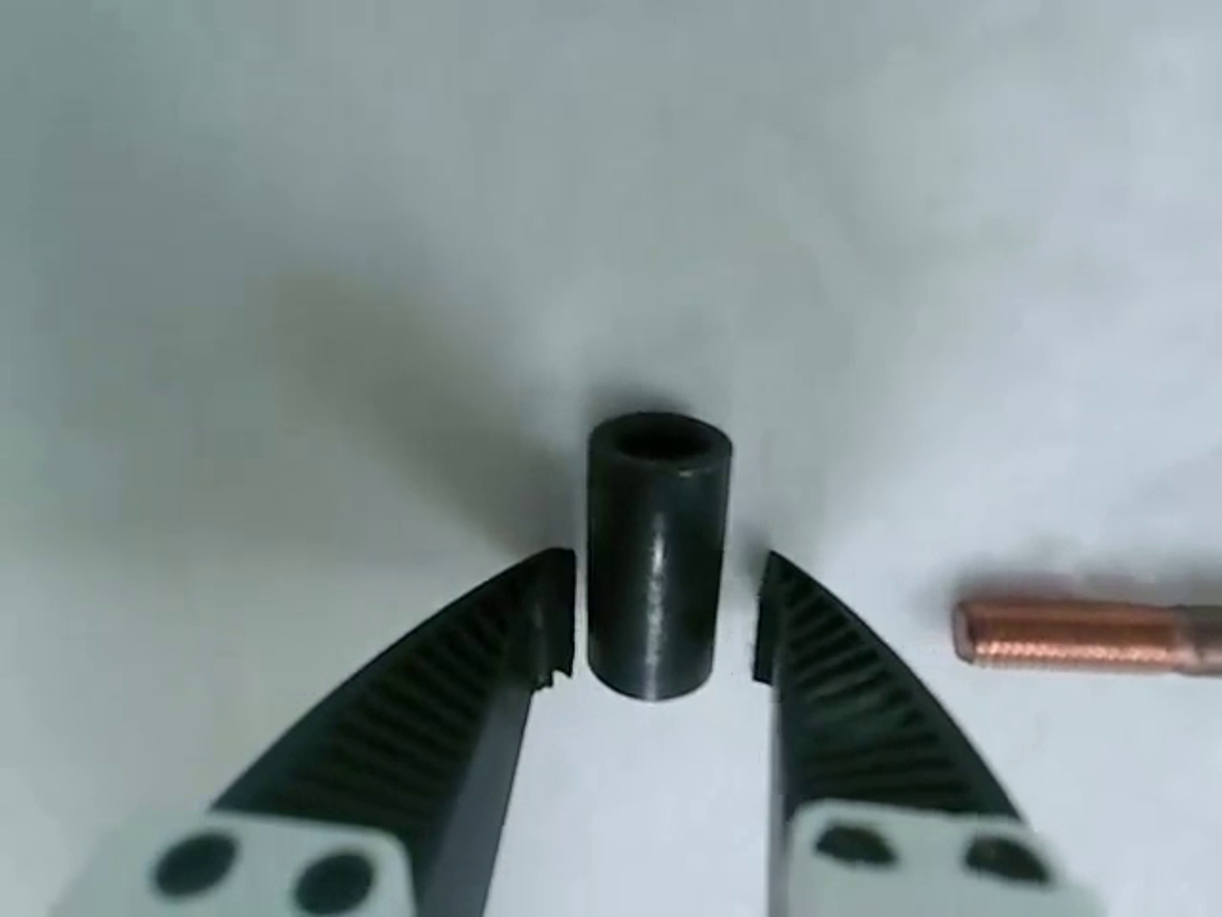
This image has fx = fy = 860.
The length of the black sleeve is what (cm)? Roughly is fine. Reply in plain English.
My estimate is 4 centimeters.

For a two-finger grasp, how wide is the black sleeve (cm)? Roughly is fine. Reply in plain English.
Probably around 2 centimeters.

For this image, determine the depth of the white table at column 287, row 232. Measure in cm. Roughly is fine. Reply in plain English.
That's 11 centimeters.

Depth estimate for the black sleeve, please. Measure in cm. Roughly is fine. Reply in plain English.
The depth is 11 centimeters.

